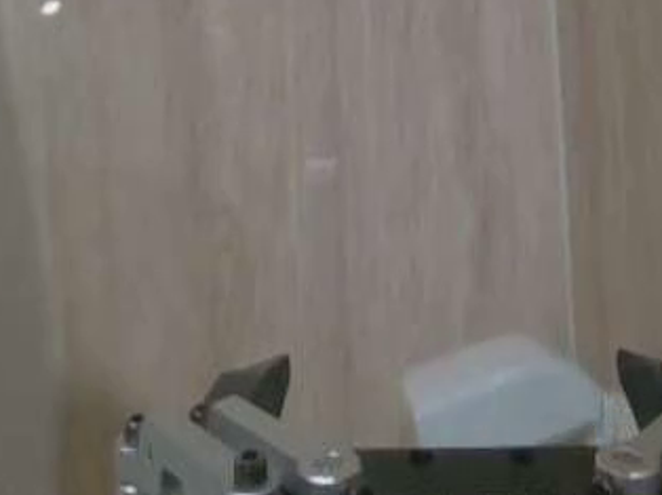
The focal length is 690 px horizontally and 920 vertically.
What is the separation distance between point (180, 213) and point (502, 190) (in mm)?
296

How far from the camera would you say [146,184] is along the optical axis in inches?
25.31

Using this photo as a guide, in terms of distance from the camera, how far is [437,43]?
62.6 cm

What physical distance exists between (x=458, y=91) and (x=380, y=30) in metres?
0.09

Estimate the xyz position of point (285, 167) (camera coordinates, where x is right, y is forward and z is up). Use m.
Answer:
(-0.039, 0.637, 0.057)

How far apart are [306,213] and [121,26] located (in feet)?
0.69

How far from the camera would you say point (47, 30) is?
0.65 m

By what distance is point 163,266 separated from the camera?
0.64 m

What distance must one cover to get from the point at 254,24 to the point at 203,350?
226 mm

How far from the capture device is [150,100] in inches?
25.21

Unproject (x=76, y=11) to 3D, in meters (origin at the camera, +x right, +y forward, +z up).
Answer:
(-0.227, 0.642, 0.162)

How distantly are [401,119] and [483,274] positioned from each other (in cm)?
13.4

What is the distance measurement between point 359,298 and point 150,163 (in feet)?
0.69

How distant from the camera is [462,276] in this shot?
0.63m

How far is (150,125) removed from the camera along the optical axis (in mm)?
641

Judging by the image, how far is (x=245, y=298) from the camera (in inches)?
25.24

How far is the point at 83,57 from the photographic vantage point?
64.2 centimetres

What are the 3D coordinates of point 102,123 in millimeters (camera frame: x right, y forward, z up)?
(-203, 643, 87)
